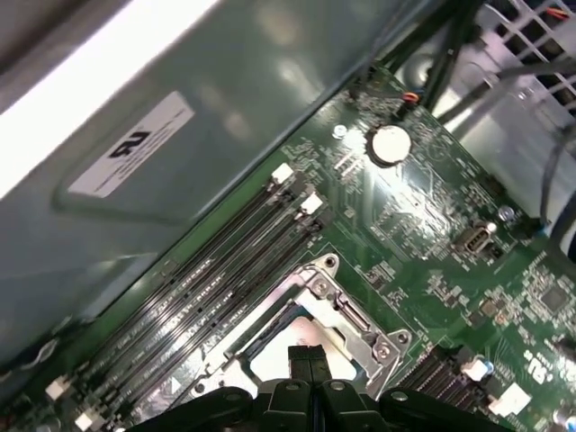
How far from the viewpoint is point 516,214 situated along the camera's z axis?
193mm

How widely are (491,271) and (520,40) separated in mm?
127

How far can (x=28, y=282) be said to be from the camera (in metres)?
0.095

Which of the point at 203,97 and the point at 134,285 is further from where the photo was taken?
the point at 134,285

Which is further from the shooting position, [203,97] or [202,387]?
[202,387]

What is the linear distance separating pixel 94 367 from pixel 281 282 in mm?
105

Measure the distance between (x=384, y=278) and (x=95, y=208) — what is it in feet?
0.480

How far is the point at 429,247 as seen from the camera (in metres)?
0.191

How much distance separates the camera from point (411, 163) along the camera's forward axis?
0.633ft

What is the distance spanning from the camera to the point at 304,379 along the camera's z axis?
4.87 inches

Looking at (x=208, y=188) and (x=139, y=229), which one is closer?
(x=139, y=229)

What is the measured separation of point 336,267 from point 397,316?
42 millimetres

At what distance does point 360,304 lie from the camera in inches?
7.43

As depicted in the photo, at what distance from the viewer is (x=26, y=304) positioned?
0.360 feet

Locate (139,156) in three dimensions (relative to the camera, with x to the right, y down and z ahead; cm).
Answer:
(-3.4, -1.5, 8.3)

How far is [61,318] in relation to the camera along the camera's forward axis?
15.5 cm

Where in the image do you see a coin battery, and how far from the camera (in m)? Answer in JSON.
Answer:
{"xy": [389, 145], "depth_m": 0.187}

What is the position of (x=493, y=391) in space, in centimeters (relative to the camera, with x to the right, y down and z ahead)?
(10.1, 8.4, 17.1)
